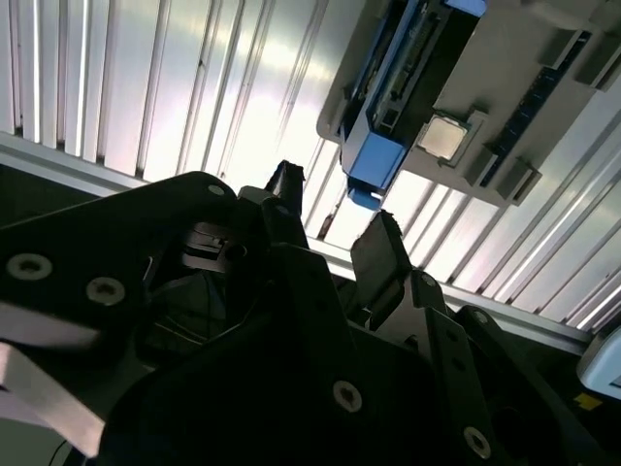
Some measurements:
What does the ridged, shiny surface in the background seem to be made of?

Metal

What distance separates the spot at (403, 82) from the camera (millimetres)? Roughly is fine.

Maybe 188 millimetres.

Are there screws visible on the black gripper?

Yes, several.

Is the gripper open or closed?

It is open.

